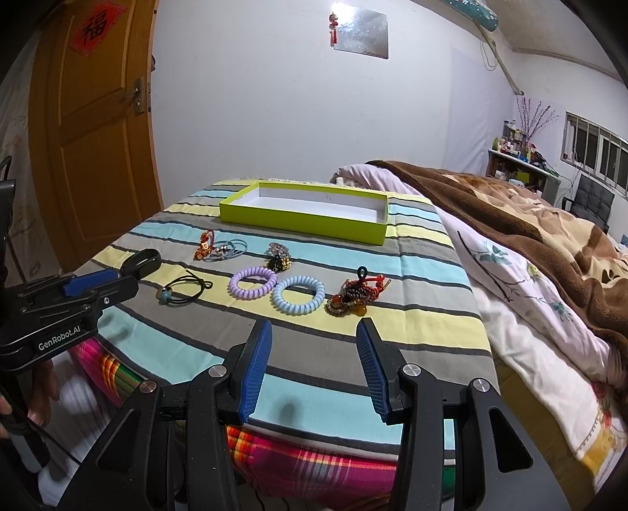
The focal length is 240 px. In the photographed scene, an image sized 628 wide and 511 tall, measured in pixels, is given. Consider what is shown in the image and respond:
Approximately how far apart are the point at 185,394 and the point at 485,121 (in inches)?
102.77

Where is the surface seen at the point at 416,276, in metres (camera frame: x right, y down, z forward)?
(0.128, 0.016, 0.278)

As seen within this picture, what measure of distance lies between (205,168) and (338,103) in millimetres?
910

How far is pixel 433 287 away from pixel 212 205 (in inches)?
17.46

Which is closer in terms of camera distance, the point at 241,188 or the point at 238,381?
the point at 238,381

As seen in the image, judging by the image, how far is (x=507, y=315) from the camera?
0.353 meters

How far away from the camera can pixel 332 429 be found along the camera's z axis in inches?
5.24

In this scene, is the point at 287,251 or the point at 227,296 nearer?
the point at 227,296

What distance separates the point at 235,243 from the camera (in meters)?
0.340

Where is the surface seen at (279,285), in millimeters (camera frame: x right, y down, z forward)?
(-34, 23, 251)

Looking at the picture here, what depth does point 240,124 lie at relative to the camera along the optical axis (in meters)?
1.187

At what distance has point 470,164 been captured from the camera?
68.69 inches

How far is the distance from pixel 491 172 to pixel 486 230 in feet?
6.488

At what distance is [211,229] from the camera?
0.377 metres

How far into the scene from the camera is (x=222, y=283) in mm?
263

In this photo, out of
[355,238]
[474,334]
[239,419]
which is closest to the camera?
[239,419]

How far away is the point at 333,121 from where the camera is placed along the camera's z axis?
4.318 ft
